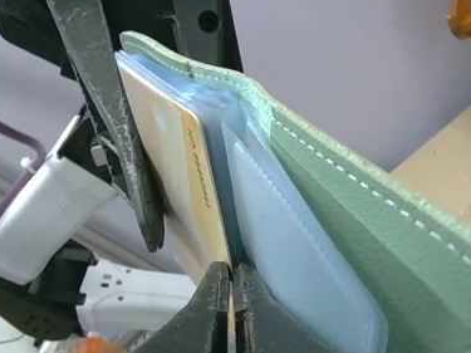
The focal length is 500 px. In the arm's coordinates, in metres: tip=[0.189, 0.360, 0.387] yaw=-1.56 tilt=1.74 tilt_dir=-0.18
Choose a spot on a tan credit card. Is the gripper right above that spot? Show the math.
Tan credit card: at (170, 130)
Spot straight below the gripper: (231, 270)
Error right in the image ≈ 0.014 m (as if seen from straight overhead; perspective puts the point's pixel left of the landing spot)
Error up in the image ≈ 0.022 m
Image right, in the arm's axes = (cos(yaw), sin(yaw)) = (cos(-1.56), sin(-1.56)) = (0.011, -1.000)
Image up, in the arm's axes = (-sin(yaw), cos(yaw)) = (1.000, 0.011)
Move = error right × image right + error up × image up = 0.014 × (0.011, -1.000) + 0.022 × (1.000, 0.011) = (0.022, -0.014) m
Goal = tip + move = (0.189, 0.360) + (0.022, -0.014) = (0.211, 0.346) m
Distance to move = √(0.022² + (-0.014)²) = 0.026 m
Lined up (within 0.02 m)? 0.026 ≥ 0.02, so no
